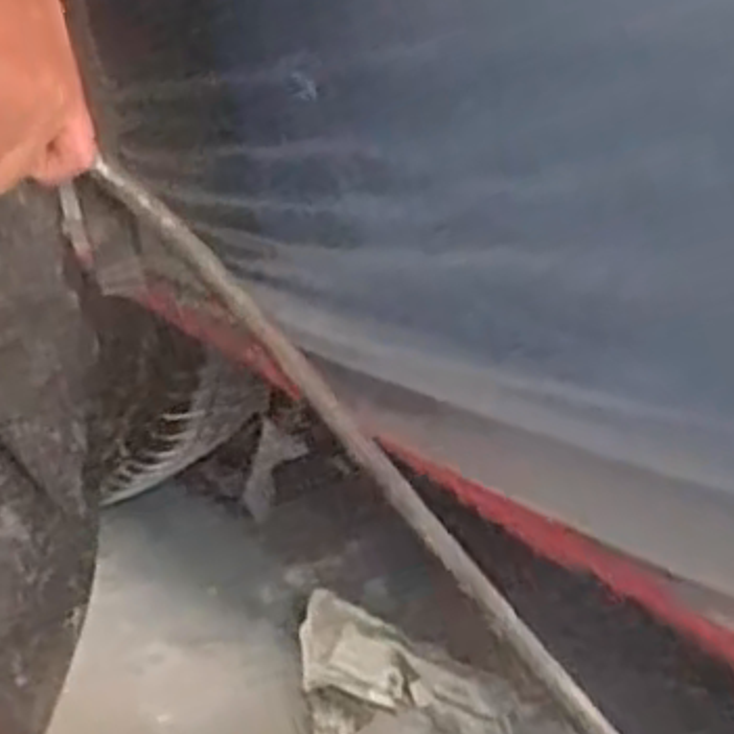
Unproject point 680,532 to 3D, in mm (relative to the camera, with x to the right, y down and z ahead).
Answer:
(142, 74, 589)

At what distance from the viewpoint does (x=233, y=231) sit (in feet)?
2.202

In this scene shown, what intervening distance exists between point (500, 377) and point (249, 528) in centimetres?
47.3

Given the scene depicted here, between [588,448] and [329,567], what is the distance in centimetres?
46.6

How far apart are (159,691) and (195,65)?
480 millimetres

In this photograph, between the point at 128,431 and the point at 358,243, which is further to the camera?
the point at 128,431

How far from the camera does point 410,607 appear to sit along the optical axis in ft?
3.327

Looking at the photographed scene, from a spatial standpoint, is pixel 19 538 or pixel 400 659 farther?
pixel 400 659

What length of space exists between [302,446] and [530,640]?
55.9 cm

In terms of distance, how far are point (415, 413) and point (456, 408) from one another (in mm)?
23

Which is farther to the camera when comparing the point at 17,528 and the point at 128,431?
the point at 128,431

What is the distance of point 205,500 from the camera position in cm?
105.6

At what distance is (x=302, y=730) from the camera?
914 mm

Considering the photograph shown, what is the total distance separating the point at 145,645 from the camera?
92.4cm

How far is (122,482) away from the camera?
2.941 ft

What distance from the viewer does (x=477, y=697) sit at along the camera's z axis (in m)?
0.932

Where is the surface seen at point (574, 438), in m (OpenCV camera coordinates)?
(0.101, 0.034, 0.619)

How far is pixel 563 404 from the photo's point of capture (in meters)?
0.622

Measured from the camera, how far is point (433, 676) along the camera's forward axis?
3.048 ft

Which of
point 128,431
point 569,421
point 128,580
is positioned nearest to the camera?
point 569,421

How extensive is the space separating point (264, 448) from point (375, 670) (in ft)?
0.784

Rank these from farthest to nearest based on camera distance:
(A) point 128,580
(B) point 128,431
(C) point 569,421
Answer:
1. (A) point 128,580
2. (B) point 128,431
3. (C) point 569,421

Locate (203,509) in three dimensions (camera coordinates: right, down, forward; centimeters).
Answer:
(-14.3, 12.3, 105.2)
